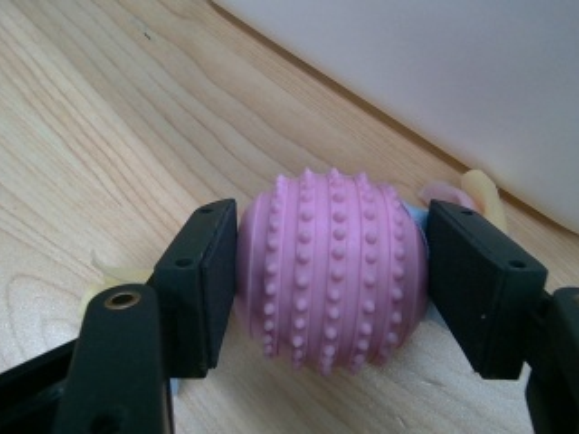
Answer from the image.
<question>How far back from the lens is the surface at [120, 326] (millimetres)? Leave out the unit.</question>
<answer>63</answer>
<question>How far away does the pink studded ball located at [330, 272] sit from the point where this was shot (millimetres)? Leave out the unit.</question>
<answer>91</answer>
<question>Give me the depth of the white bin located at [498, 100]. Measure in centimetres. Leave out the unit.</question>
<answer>12.3</answer>
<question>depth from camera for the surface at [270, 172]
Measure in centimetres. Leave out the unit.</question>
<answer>16.1</answer>
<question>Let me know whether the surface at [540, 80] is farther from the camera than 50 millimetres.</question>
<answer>Yes.</answer>
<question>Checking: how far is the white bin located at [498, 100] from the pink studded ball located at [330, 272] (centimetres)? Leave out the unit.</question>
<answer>8.3</answer>
